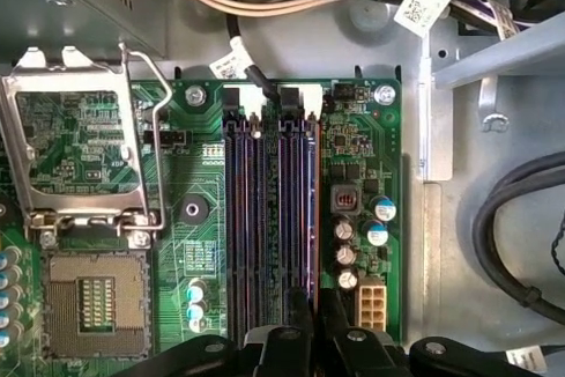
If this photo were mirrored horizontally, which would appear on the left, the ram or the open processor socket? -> the ram
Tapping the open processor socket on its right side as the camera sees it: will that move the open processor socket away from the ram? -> yes
